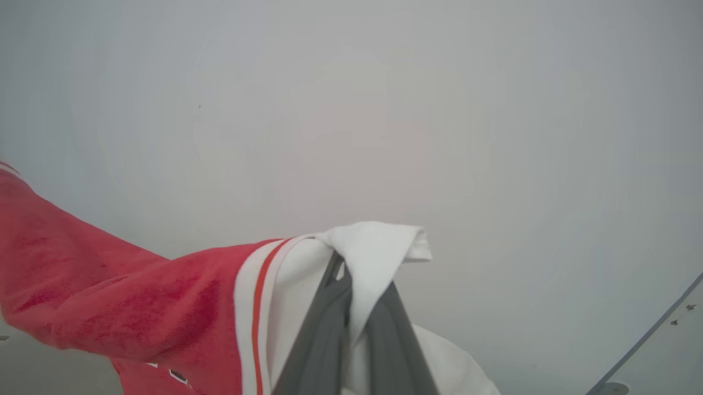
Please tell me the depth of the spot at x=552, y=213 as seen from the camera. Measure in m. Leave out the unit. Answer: 0.360
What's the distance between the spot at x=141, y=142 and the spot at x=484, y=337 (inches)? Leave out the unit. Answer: 31.5
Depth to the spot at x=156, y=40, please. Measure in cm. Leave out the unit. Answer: 45.7
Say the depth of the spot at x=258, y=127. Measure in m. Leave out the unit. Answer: 0.461
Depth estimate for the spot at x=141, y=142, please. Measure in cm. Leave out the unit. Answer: 58.8
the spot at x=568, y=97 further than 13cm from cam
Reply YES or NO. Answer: YES
